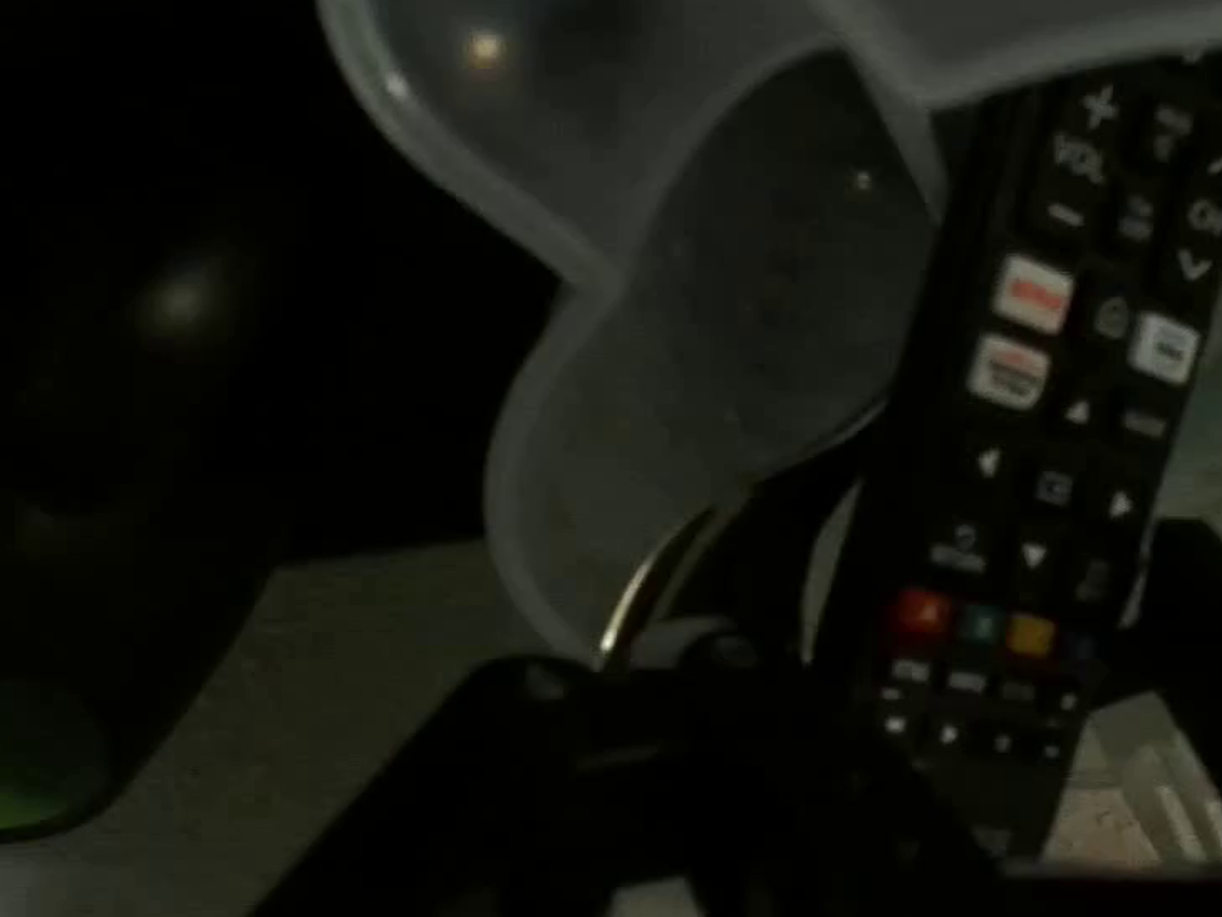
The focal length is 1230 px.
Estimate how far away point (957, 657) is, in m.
0.152
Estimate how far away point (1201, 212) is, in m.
0.153
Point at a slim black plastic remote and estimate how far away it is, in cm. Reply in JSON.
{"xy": [1058, 440], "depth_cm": 15.2}
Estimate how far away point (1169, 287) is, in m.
0.153
